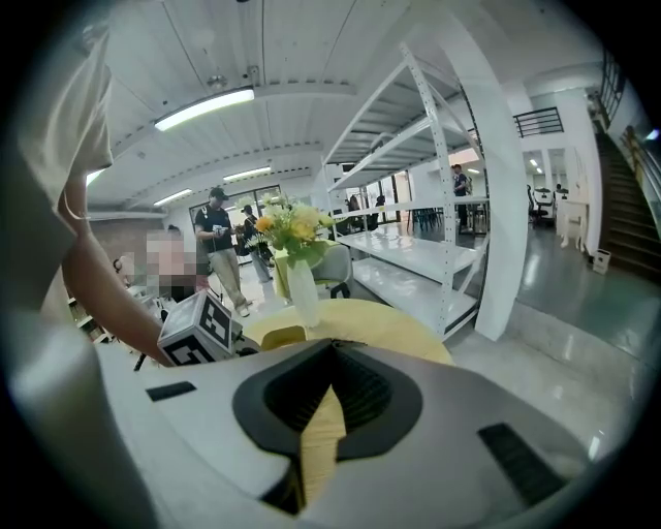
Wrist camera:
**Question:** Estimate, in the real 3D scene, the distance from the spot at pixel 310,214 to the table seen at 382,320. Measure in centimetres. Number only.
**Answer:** 34.6

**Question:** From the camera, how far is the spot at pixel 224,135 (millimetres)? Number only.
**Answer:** 2058

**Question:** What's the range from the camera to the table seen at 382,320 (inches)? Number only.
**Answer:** 16.4

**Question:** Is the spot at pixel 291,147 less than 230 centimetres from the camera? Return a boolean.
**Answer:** False

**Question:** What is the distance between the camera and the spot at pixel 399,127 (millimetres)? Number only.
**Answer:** 1298

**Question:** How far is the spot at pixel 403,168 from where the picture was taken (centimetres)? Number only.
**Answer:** 150.9

